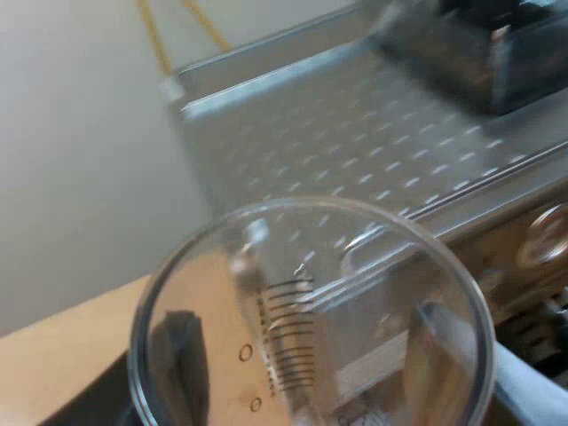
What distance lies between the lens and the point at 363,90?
352 millimetres

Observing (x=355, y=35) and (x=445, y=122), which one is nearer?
(x=445, y=122)

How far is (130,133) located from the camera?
3.439ft

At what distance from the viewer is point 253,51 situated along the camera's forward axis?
1.387 ft

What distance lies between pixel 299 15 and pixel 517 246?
92.7 centimetres

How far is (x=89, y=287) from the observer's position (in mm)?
1208

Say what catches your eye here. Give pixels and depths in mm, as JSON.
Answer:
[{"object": "dials", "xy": [546, 235], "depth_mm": 289}, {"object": "machine", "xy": [355, 133], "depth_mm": 315}, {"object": "hopper", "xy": [479, 44], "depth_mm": 303}]

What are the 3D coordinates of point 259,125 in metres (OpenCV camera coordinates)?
(-0.020, -0.064, 0.342)

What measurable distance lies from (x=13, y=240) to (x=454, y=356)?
112.0cm

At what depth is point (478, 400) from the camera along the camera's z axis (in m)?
0.082

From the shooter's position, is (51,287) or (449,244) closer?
(449,244)

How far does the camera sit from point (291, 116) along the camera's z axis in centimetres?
34.3

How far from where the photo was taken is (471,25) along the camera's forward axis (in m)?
0.313

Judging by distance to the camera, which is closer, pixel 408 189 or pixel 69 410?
pixel 69 410

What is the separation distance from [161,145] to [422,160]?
0.873 m

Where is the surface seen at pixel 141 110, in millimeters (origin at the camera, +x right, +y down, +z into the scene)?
(-286, -222, 1036)

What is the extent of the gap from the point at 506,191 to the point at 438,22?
13.3cm

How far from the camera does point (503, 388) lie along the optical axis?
0.079 metres
